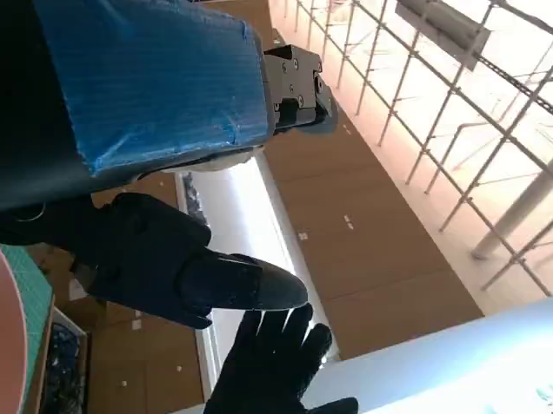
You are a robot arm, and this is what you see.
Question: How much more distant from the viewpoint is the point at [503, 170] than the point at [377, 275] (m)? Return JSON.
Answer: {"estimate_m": 0.59}

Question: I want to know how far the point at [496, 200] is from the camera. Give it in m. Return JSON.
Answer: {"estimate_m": 2.65}

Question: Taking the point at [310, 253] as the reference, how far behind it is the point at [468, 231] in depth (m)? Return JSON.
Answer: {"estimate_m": 0.52}

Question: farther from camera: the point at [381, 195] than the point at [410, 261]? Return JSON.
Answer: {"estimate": true}

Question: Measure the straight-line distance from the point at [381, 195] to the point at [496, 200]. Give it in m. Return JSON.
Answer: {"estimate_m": 0.99}

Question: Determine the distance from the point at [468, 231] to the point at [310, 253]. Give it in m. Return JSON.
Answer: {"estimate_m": 1.40}

